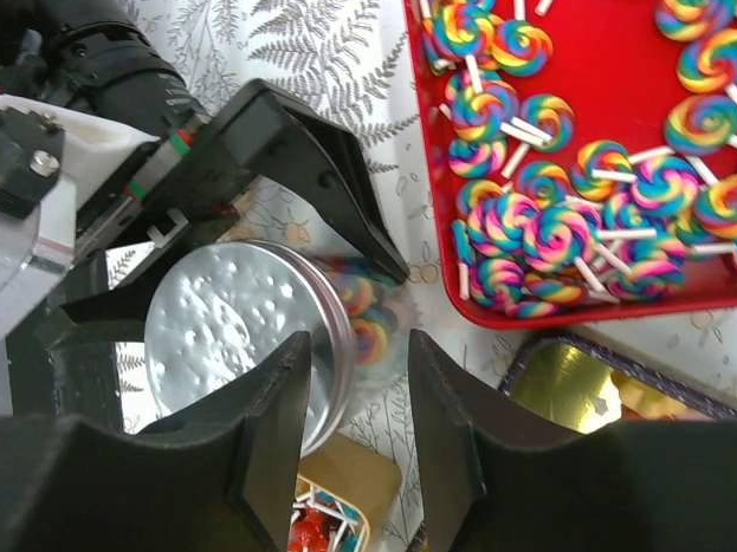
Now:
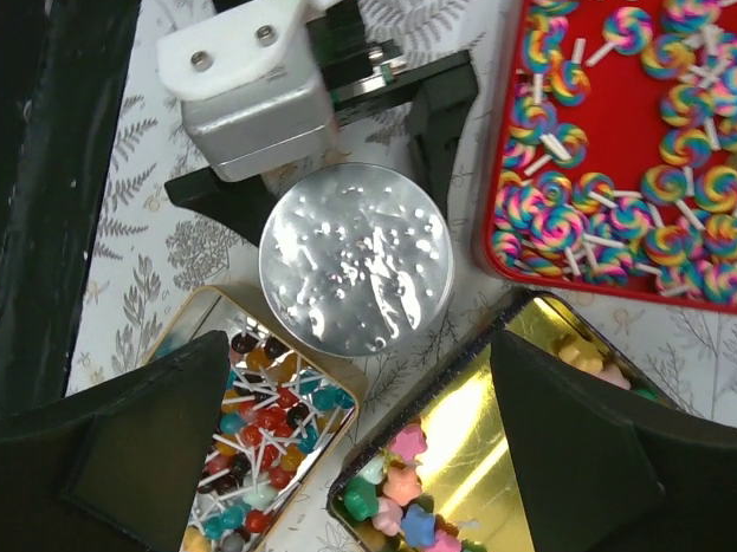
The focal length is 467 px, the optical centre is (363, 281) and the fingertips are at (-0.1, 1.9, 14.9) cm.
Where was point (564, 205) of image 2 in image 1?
[563, 199]
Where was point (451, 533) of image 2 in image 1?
out of view
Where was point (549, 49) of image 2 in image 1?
[473, 19]
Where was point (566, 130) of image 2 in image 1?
[537, 105]
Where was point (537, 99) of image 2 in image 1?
[477, 86]
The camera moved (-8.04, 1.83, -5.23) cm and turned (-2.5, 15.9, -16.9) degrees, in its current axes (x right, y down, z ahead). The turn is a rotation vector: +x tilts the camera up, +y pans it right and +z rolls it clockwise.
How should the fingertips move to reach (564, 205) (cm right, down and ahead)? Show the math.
In image 1: (563, 199)
Lens distortion: small
With the camera's turn undone = (563, 199) rotated by (2.5, -15.9, 16.9) degrees = (442, 225)
Shift in x = 442 − 564 = -122 px
Pixels from centre = 442 − 363 = 79 px
Depth = (focal length × move right − pixels from centre × move ahead) / shift = (467 × (-8.04) − 79 × (-5.23)) / (-122) = (-3754.68 − (-413.17)) / (-122) = -3341.51 / (-122) = 27.4 cm
Right of the camera = (x − centre x) × depth / focal length = (564 − 363) × 27.4 / 467 = 11.8 cm
Down from the camera = (y − centre y) × depth / focal length = (205 − 281) × 27.4 / 467 = -4.5 cm
Offset = (right, down, depth) − fingertips = (11.8, -4.5, 27.4) − (-0.1, 1.9, 14.9) = (11.9, -6.4, 12.5) cm
If I closed now, would that point be between the fingertips? no
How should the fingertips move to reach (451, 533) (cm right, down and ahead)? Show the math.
In image 1: out of view, so can't triangulate
Estimated depth ≈ 28.5 cm
Right of the camera ≈ 5.4 cm
Down from the camera ≈ 15.6 cm
Offset = (right, down, depth) − fingertips = (5.4, 15.6, 28.5) − (-0.1, 1.9, 14.9) = (5.5, 13.7, 13.6) cm
If I closed now, would that point be between the fingertips? no
